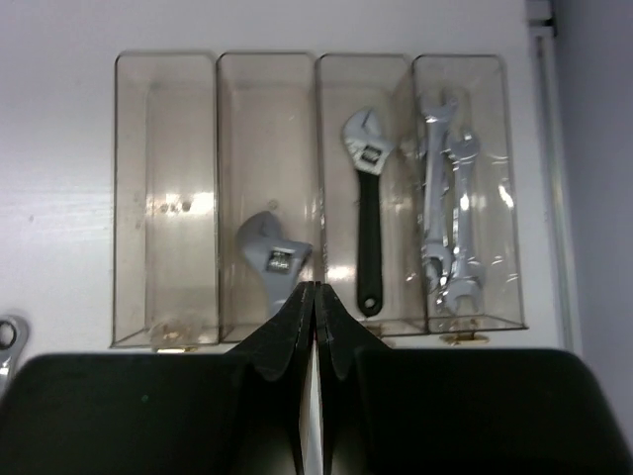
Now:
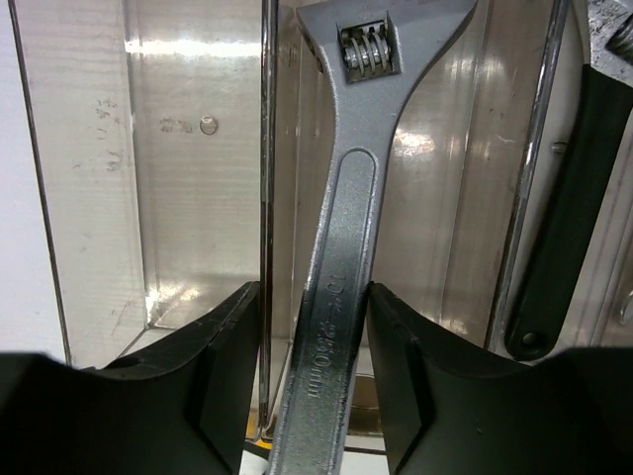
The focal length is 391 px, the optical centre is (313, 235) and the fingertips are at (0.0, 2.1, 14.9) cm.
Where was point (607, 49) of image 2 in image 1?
[362, 159]
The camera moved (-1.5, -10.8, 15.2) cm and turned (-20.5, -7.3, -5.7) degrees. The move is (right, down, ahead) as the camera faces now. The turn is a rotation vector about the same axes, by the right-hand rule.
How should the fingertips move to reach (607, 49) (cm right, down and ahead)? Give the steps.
Match in image 1: (362, 159)
Lens distortion: small
Corrected for the turn = (362, 159) rotated by (20.5, 7.3, 5.7) degrees = (442, 0)
Shift in x = 442 − 607 = -165 px
Pixels from centre = 442 − 313 = 129 px
Depth = (focal length × move right − pixels from centre × move ahead) ÷ shift = (391 × (-1.5) − 129 × 15.2) ÷ (-165) = (-586.5 − 1960.8) ÷ (-165) = -2547.3 ÷ (-165) = 15.4 cm
Right of the camera ≈ 11.8 cm
Down from the camera ≈ -7.5 cm
Offset = (right, down, depth) − fingertips = (11.8, -7.5, 15.4) − (0.0, 2.1, 14.9) = (11.8, -9.6, 0.5) cm
If I closed now, would that point be between the fingertips? no
